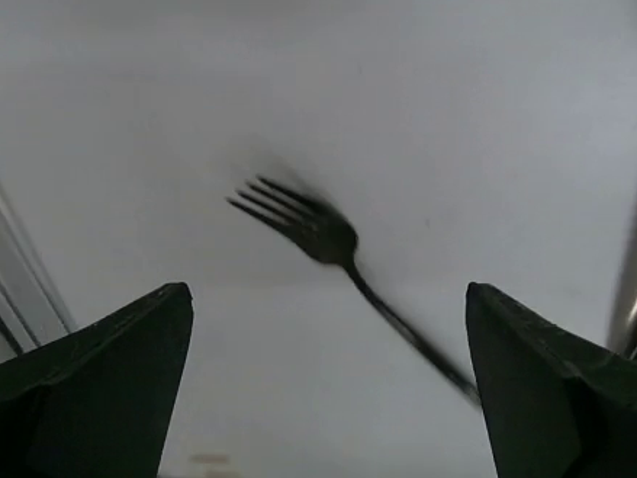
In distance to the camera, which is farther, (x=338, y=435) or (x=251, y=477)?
(x=251, y=477)

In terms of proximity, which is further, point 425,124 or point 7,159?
point 7,159

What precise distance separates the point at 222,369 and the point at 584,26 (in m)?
0.245

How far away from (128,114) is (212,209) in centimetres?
5.3

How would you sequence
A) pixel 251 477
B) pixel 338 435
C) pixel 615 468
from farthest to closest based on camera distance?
pixel 251 477 → pixel 338 435 → pixel 615 468

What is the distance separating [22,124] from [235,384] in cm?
17.4

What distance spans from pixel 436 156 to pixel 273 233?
0.268 ft

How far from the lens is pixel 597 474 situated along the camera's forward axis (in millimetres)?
70

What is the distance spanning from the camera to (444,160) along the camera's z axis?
8.66 inches

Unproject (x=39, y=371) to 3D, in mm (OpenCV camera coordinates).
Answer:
(-43, 21, 90)

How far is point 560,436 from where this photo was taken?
0.082 meters

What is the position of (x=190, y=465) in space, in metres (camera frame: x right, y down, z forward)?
(-0.087, 0.154, 0.391)

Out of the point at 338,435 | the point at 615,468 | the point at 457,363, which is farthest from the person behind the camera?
the point at 338,435

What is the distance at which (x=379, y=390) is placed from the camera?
30.7 cm

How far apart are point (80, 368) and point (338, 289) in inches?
7.28

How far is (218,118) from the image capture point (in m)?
0.229

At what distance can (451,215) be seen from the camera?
234mm

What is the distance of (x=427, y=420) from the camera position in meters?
0.315

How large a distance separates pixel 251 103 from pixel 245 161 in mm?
26

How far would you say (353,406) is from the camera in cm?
32.0

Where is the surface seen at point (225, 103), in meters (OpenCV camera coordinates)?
(-0.036, -0.053, 0.225)

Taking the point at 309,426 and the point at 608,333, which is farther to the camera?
the point at 309,426

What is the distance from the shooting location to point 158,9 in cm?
20.8
